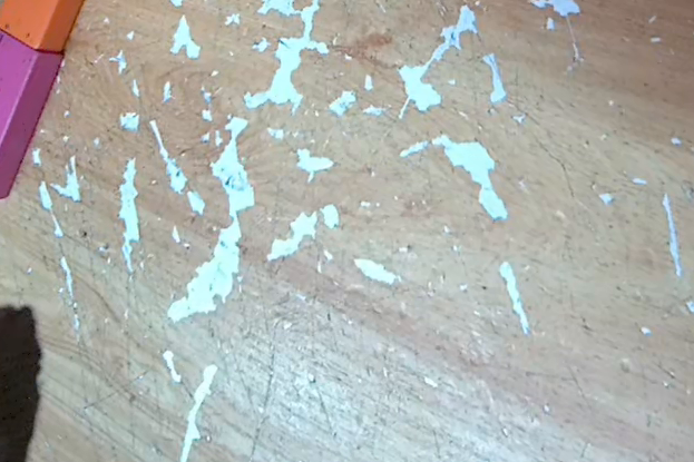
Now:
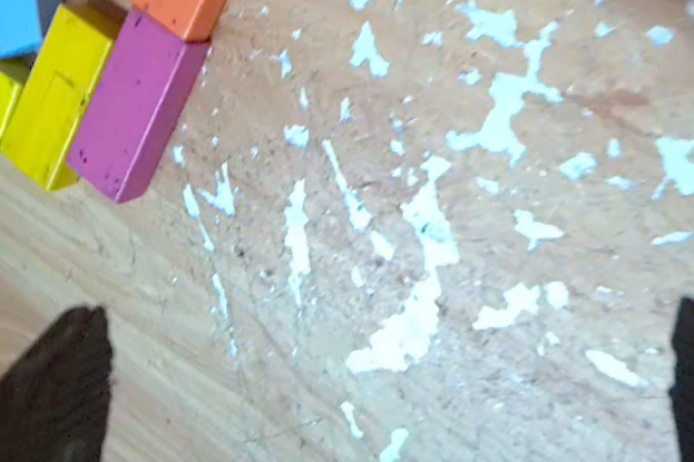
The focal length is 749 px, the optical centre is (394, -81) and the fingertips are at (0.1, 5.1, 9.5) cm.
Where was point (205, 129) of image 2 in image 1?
[58, 130]
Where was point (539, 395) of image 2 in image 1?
[319, 309]
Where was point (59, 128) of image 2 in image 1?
out of view
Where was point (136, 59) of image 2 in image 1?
out of view
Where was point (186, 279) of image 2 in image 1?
[39, 267]
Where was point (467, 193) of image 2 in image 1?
[260, 143]
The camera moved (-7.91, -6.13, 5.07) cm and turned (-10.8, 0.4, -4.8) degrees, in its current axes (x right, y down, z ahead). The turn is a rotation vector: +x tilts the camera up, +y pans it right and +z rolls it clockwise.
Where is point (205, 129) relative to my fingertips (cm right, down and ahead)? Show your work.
Same point in image 1: (58, 130)
Lens distortion: small
Corrected for the turn = (58, 130) rotated by (10.8, -0.4, 4.8) degrees = (52, -44)
Shift in y = -44 - 129 = -173 px
Pixels from centre = -44 - (-81) = 37 px
Depth = (focal length · move down - pixels from centre · move ahead) / shift = (749 · (-6.13) - 37 · 5.07) / (-173) = (-4591.37 - 187.59) / (-173) = -4778.96 / (-173) = 27.6 cm
Right of the camera ≈ -7.0 cm
Down from the camera ≈ 7.2 cm
From the fingertips = (right, down, depth) - fingertips = (-7.0, 7.2, 27.6) - (0.1, 5.1, 9.5) = (-7.1, 2.1, 18.1) cm
Between the fingers? no
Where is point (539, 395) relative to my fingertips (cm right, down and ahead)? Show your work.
Same point in image 1: (319, 309)
Lens distortion: small
Corrected for the turn = (319, 309) rotated by (10.8, -0.4, 4.8) degrees = (295, 137)
Shift in y = 137 - 395 = -258 px
Pixels from centre = 137 - (-81) = 218 px
Depth = (focal length · move down - pixels from centre · move ahead) / shift = (749 · (-6.13) - 218 · 5.07) / (-258) = (-4591.37 - 1105.26) / (-258) = -5696.63 / (-258) = 22.1 cm
Right of the camera ≈ 4.3 cm
Down from the camera ≈ 13.1 cm
From the fingertips = (right, down, depth) - fingertips = (4.3, 13.1, 22.1) - (0.1, 5.1, 9.5) = (4.2, 8.0, 12.6) cm
Between the fingers? no
